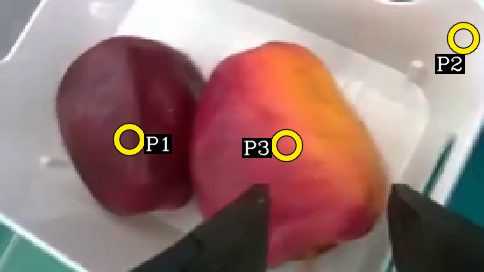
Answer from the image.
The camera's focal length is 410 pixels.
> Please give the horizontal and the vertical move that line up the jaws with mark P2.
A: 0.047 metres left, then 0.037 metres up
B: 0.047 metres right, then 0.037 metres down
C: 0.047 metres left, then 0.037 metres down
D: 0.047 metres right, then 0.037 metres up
D: 0.047 metres right, then 0.037 metres up
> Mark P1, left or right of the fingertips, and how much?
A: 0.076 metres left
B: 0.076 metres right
A: 0.076 metres left
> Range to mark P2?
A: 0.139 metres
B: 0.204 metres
A: 0.139 metres
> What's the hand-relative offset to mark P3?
0.013 metres left, then 0.004 metres up, then 0.029 metres forward
